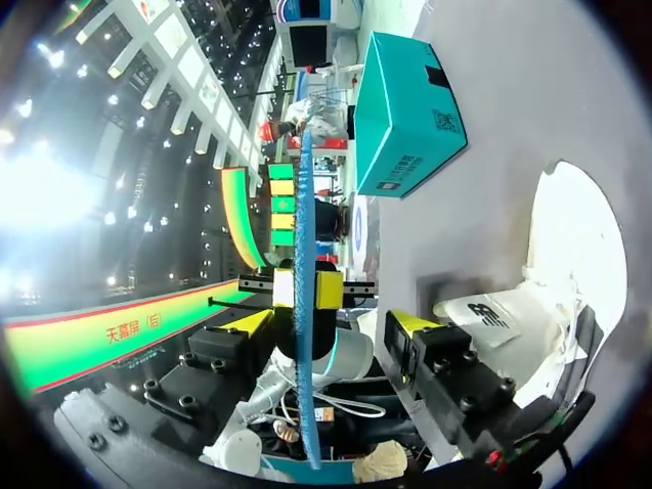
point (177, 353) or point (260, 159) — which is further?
point (260, 159)

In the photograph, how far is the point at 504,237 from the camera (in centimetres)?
21.4

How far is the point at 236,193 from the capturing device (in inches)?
275.56

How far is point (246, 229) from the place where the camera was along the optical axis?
295.26 inches

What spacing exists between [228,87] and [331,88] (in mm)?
3921

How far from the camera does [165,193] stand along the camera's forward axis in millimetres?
4672

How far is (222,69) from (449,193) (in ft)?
29.759

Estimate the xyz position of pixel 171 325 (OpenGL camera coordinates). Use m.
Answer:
(-4.544, -2.453, -4.872)

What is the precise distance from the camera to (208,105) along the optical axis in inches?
206.46

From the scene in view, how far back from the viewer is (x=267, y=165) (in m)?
7.603

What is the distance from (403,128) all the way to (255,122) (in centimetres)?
880.2

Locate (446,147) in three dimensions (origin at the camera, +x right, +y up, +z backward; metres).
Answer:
(0.204, 0.161, -0.299)

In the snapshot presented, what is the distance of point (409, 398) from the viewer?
1.425 feet

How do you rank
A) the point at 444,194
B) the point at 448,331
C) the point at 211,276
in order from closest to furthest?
the point at 448,331 < the point at 444,194 < the point at 211,276

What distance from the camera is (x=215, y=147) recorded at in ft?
20.652

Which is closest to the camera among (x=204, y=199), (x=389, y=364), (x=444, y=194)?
(x=444, y=194)

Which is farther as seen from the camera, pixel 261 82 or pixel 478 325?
pixel 261 82

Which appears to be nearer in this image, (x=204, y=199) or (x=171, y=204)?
(x=171, y=204)

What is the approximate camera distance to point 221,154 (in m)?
6.443

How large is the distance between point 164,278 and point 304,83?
7.875 metres

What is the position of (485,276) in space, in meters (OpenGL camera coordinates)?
(0.232, -0.050, -0.252)

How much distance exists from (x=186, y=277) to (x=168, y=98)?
18.117 feet

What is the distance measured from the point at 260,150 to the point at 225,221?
303.2cm
